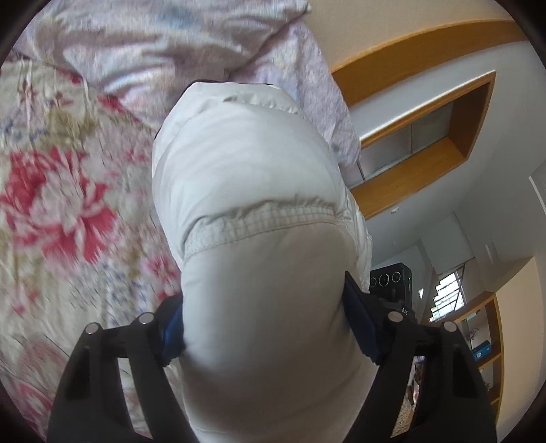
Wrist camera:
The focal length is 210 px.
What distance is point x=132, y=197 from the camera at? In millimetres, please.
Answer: Approx. 176 millimetres.
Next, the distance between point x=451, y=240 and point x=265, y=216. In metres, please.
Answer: Approx. 4.40 metres.
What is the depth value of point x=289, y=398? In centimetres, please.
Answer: Approx. 7 centimetres.
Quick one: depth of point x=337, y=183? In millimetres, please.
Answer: Approx. 119 millimetres.
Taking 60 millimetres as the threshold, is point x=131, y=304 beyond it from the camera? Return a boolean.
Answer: True
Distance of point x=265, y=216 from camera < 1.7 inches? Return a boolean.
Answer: False
